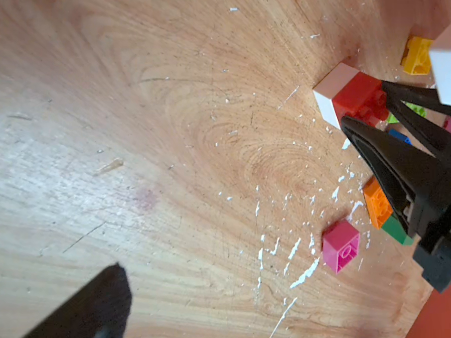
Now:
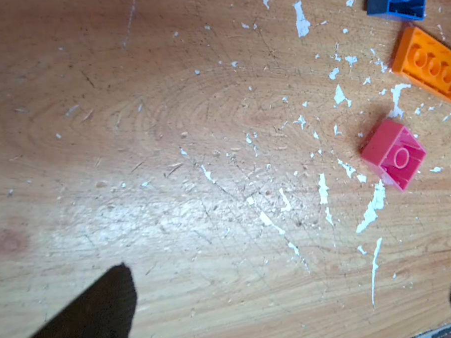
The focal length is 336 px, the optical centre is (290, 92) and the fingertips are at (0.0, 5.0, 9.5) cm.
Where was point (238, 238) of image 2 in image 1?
[241, 260]
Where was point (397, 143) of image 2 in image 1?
[351, 242]
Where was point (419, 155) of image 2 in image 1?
[353, 254]
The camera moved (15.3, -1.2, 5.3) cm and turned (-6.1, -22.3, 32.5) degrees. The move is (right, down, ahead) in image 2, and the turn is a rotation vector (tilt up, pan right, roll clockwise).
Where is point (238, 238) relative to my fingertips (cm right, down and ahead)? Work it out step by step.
Match in image 1: (241, 260)
Lens distortion: small
With the camera's turn undone = (241, 260) rotated by (6.1, 22.3, -32.5) degrees = (458, 192)
Shift in x = 458 - 238 = 220 px
Pixels from centre = 458 - 290 = 168 px
Depth = (focal length * move right - pixels from centre * move ahead) / shift = (336 * 15.3 - 168 * 5.3) / 220 = (5140.8 - 890.4) / 220 = 4250.4 / 220 = 19.3 cm
Right of the camera: about -3.0 cm
Down from the camera: about 7.9 cm
Offset = (right, down, depth) - fingertips = (-3.0, 7.9, 19.3) - (0.0, 5.0, 9.5) = (-3.0, 2.9, 9.8) cm
Is that point where the fingertips would close? no
